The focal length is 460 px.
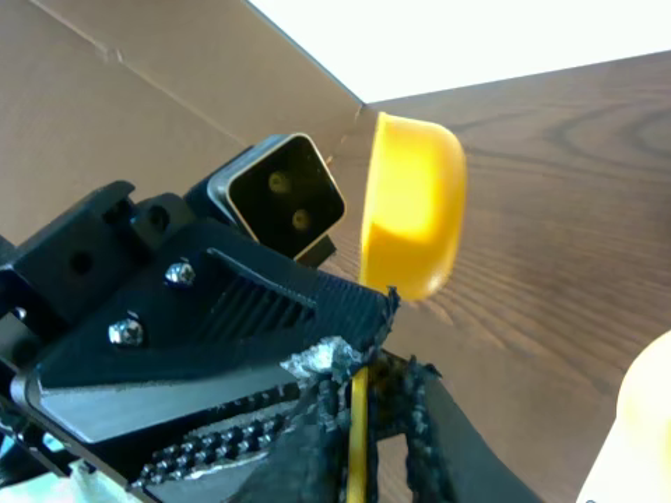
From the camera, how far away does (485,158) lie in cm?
57.9

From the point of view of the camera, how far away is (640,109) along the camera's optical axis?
0.434m

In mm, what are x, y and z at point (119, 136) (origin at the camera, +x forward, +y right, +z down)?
(767, -357, -192)

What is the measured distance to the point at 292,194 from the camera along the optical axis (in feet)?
0.601

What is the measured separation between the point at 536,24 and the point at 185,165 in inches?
23.76

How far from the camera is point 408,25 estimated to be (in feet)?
2.116

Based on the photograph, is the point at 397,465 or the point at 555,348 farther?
the point at 397,465

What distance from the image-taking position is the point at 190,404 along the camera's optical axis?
0.097 m

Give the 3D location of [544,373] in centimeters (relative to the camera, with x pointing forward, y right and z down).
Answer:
(38.7, 18.3, 10.7)

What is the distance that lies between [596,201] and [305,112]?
2.044 ft

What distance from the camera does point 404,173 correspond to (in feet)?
0.392

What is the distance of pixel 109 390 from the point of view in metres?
0.097

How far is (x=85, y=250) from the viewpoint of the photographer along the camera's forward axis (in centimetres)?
13.2

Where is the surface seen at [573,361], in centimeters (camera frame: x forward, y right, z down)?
(37.2, 20.2, 9.3)

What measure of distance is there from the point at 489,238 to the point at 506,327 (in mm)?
116

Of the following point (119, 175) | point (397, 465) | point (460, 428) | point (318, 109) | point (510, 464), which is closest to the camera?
point (460, 428)

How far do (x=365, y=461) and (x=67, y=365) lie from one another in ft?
0.234

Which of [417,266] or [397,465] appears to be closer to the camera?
[417,266]

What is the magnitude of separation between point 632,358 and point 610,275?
3.00 inches

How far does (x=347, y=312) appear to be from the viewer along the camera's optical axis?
3.74 inches

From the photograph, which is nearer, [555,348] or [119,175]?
[555,348]

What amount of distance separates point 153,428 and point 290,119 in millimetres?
854

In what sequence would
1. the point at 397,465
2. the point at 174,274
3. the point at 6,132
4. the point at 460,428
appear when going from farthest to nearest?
the point at 6,132 > the point at 397,465 > the point at 174,274 > the point at 460,428
